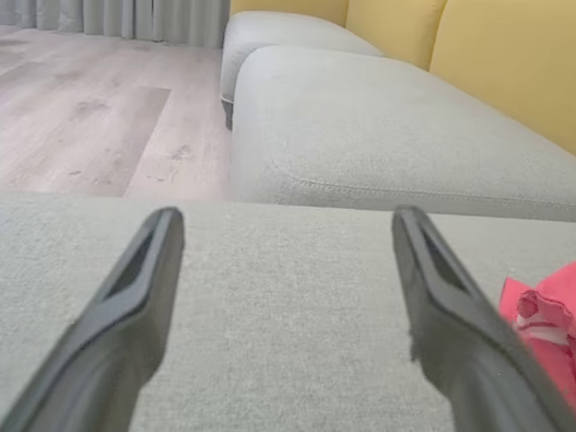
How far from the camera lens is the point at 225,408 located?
0.838 feet

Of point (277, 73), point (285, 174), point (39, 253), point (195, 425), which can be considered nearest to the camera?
point (195, 425)

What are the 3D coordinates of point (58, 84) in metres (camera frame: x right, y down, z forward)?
(-0.957, -0.549, 2.187)

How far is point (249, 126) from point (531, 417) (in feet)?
2.967

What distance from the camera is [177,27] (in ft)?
11.559

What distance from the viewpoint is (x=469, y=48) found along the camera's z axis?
142.3cm

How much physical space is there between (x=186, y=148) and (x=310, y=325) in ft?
4.713

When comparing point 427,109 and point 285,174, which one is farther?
point 427,109

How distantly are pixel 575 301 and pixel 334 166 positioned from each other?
0.458 metres

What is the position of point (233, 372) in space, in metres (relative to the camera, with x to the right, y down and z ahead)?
(-0.027, 0.079, 0.276)

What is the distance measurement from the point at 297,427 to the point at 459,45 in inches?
57.31

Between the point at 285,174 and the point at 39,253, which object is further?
the point at 285,174

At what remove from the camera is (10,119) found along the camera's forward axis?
1.732 metres

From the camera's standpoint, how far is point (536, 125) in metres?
1.096

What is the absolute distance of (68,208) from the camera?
16.76 inches

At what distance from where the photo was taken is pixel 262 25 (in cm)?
208.9

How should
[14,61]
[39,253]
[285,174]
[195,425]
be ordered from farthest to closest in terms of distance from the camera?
[14,61] > [285,174] > [39,253] > [195,425]

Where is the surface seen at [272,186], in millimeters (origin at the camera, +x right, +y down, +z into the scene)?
(-19, -39, 696)

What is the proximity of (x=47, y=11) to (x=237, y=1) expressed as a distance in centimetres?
144.2

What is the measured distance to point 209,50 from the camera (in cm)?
338.0

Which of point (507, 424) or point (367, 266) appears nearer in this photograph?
point (507, 424)

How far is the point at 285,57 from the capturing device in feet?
4.413

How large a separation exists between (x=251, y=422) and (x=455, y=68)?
4.751ft
